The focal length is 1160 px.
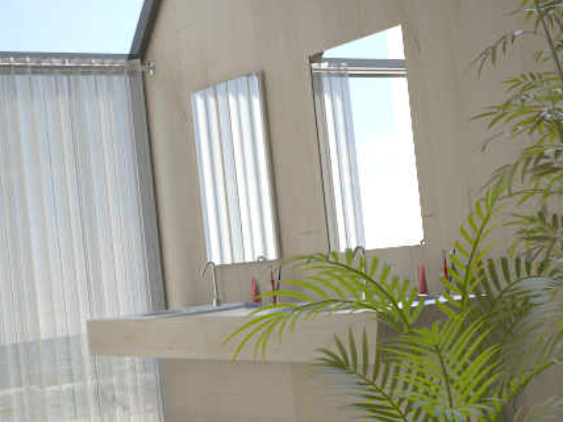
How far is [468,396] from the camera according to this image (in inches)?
106

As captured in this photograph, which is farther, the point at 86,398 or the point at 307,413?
the point at 86,398

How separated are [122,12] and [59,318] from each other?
433 inches

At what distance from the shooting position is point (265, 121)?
17.7 feet

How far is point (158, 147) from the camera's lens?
634 cm

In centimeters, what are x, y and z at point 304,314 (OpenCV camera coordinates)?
(9, 38, 428)

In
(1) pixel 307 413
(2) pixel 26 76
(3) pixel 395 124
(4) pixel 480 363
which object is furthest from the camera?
(2) pixel 26 76

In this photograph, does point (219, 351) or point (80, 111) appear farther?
point (80, 111)

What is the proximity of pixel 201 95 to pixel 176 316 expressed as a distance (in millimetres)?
1200

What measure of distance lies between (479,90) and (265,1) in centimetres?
150

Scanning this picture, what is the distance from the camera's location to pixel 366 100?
477 centimetres

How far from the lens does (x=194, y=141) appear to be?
6005 millimetres

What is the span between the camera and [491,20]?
13.5 feet

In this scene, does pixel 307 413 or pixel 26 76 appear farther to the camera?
pixel 26 76

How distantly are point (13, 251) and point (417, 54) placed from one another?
7.98 feet

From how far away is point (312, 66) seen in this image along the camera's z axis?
5.08m

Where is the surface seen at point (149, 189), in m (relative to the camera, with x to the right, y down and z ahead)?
(-0.69, -0.11, 6.26)

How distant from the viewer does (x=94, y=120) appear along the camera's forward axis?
6144 millimetres

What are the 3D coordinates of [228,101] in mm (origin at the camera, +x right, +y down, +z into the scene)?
(-249, -523, 5646)

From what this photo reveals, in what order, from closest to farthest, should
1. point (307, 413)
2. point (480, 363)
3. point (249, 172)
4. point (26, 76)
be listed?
point (480, 363), point (307, 413), point (249, 172), point (26, 76)

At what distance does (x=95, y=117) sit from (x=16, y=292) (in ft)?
3.20

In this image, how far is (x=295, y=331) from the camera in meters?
4.34

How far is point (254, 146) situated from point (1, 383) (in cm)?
168
